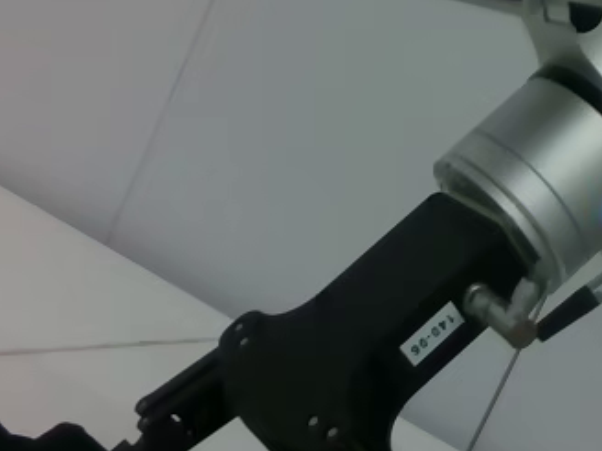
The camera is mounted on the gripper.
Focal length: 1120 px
Estimate the real-world distance between the point at 415,72 and the point at 276,202. Answer: About 16.2 centimeters
How far does the point at 276,202 lie from the point of view of this shot? Answer: About 95.4 centimeters
distance from camera to the point at 415,72? Answer: About 90.8 centimeters
What's the depth to the point at 41,400? Answer: About 59.8 centimeters
Find the distance between the point at 311,134 and the camera. Answer: About 94.2 centimeters
At what distance from the camera does the point at 118,209 appear? Answer: About 101.0 centimeters
